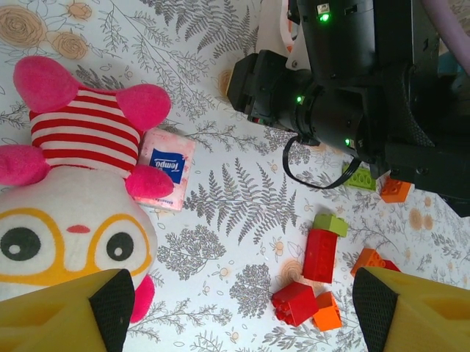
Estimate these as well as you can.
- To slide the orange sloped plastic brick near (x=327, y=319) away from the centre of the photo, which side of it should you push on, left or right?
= left
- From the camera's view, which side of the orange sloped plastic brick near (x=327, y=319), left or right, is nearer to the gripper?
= left
